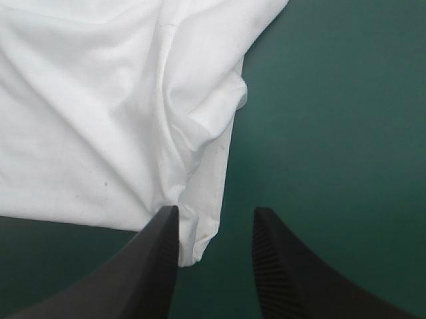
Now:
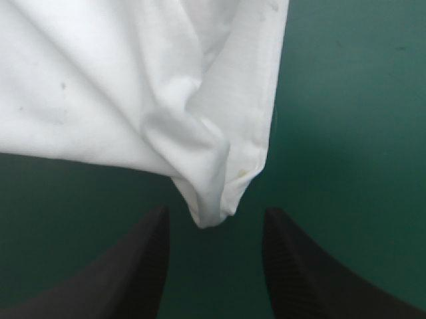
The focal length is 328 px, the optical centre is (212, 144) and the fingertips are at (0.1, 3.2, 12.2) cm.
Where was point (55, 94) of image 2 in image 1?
[100, 188]
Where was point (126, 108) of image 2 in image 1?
[143, 198]
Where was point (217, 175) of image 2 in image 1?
[192, 234]
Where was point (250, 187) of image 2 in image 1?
[209, 244]
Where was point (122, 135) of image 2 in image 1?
[138, 212]
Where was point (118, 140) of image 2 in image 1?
[135, 215]
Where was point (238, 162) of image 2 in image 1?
[203, 229]
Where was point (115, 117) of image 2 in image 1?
[135, 202]
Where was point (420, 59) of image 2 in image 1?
[295, 175]
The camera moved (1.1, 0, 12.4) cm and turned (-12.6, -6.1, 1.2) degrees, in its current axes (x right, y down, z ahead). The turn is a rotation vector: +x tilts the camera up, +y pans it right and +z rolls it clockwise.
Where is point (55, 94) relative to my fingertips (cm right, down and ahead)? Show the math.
Same point in image 1: (100, 188)
Lens distortion: small
Without the rotation = (100, 188) rotated by (12.6, 6.1, -1.2) degrees = (139, 117)
Disparity in x = 139 − 55 = 84 px
Pixels from centre = 139 − 212 = -73 px
Depth = (focal length × move right − pixels from centre × move ahead) / disparity = (328 × 1.1 − (-73) × 12.4) / 84 = (360.8 − (-905.2)) / 84 = 1266 / 84 = 15.1 cm
Right of the camera = (x − centre x) × depth / focal length = (55 − 212) × 15.1 / 328 = -7.2 cm
Down from the camera = (y − centre y) × depth / focal length = (94 − 144) × 15.1 / 328 = -2.3 cm
Offset = (right, down, depth) − fingertips = (-7.2, -2.3, 15.1) − (0.1, 3.2, 12.2) = (-7.3, -5.5, 2.9) cm
Between the fingers? no
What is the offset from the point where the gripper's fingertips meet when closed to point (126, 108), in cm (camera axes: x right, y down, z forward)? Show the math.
Same point in image 1: (143, 198)
Lens distortion: small
Without the rotation = (143, 198) rotated by (12.6, 6.1, -1.2) degrees = (180, 126)
Disparity in x = 180 − 126 = 54 px
Pixels from centre = 180 − 212 = -32 px
Depth = (focal length × move right − pixels from centre × move ahead) / disparity = (328 × 1.1 − (-32) × 12.4) / 54 = (360.8 − (-396.8)) / 54 = 757.6 / 54 = 14.0 cm
Right of the camera = (x − centre x) × depth / focal length = (126 − 212) × 14.0 / 328 = -3.7 cm
Down from the camera = (y − centre y) × depth / focal length = (108 − 144) × 14.0 / 328 = -1.5 cm
Offset = (right, down, depth) − fingertips = (-3.7, -1.5, 14.0) − (0.1, 3.2, 12.2) = (-3.8, -4.7, 1.8) cm
Between the fingers? no
